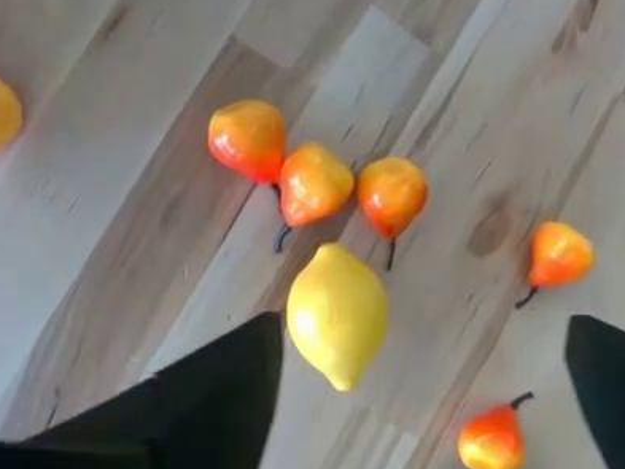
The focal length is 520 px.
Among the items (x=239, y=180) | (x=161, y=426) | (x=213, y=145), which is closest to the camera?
(x=161, y=426)

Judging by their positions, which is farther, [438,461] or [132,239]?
[438,461]

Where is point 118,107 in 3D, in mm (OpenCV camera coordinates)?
(-81, -53, 231)

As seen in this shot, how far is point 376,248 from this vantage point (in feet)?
0.810

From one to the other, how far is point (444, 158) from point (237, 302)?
0.121 m

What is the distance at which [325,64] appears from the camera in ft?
0.794

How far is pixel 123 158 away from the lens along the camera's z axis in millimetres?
231

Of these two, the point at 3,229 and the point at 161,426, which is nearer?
the point at 161,426

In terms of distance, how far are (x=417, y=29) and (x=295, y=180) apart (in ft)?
0.329

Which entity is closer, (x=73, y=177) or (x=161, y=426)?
(x=161, y=426)

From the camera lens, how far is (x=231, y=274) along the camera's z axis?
0.782ft

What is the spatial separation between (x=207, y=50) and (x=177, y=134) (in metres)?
0.039

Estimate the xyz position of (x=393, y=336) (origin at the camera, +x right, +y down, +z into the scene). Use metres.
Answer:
(0.040, 0.050, 0.249)

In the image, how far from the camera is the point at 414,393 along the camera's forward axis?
0.251 metres

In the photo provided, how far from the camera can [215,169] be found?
0.775 ft

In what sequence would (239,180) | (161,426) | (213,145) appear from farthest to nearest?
(239,180) → (213,145) → (161,426)

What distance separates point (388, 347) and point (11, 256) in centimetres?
16.8

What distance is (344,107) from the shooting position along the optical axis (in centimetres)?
24.4

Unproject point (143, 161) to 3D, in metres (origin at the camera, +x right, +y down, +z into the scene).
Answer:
(-0.071, -0.031, 0.233)

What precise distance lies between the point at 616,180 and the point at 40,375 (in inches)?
11.63

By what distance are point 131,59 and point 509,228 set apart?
0.193 meters

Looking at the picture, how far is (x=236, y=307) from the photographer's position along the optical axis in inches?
9.40

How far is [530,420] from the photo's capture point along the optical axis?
0.260 m
